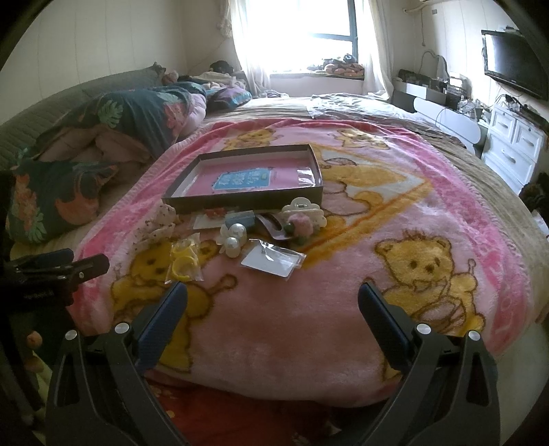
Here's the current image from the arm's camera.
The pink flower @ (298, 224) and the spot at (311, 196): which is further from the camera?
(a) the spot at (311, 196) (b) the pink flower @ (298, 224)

(a) the spot at (311, 196)

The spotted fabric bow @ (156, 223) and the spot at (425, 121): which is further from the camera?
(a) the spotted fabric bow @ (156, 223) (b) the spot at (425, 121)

(b) the spot at (425, 121)

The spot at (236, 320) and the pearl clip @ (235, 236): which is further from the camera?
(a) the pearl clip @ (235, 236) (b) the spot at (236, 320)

(a) the pearl clip @ (235, 236)

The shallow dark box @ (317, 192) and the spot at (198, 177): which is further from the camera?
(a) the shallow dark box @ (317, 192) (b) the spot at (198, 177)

(b) the spot at (198, 177)

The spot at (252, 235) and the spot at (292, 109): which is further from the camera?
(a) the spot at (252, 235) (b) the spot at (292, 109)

(b) the spot at (292, 109)

